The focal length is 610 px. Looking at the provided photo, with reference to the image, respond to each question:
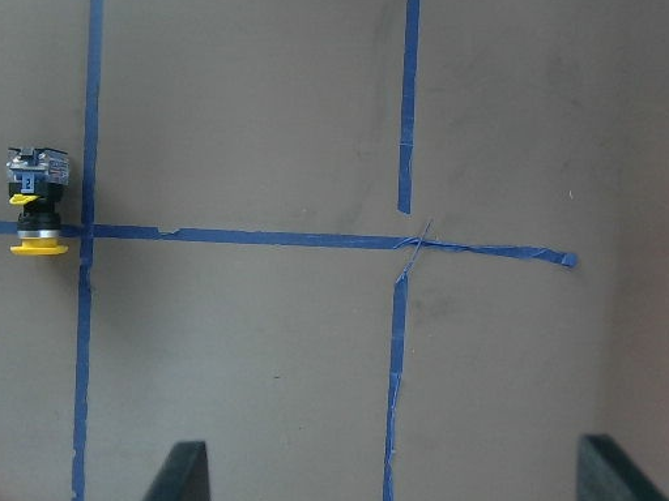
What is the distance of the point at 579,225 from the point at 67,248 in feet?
1.264

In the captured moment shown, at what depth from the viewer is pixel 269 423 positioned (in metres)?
0.470

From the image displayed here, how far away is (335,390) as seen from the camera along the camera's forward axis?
18.42 inches

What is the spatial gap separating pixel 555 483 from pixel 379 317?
0.186m

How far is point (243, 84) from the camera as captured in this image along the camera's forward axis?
0.460 m

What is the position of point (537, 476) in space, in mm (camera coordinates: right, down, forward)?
(156, 174, 468)

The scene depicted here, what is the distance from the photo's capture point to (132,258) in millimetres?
467

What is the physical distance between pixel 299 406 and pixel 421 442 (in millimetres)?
97

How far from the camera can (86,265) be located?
0.468 m

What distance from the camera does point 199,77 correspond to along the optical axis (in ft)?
1.509

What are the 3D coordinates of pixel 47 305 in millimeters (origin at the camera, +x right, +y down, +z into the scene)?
(-220, 43, 469)

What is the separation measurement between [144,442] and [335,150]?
0.880 feet

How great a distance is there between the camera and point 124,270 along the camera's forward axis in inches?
18.39

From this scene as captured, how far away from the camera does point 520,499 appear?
0.469 metres

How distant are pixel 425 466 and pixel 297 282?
0.172 m

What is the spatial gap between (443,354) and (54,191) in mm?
313

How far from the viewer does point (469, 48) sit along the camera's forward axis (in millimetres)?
456

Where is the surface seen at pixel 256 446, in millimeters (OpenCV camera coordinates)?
(-60, 151, 471)
